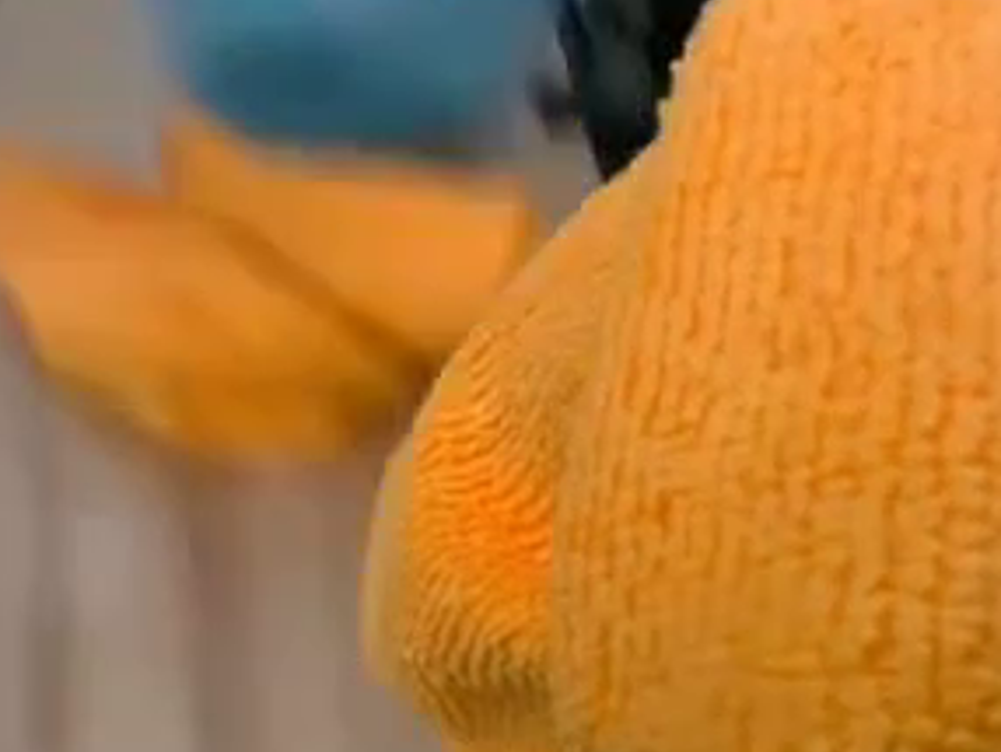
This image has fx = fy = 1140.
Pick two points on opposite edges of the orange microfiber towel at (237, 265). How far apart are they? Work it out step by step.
Physical size: about 11.5 cm
Edges: (202, 448), (260, 150)
Size in the image = sqrt((260 - 202)^2 + (448 - 150)^2) = 304 px
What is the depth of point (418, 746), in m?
0.377
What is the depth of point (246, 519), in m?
0.407
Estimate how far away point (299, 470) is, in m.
0.420
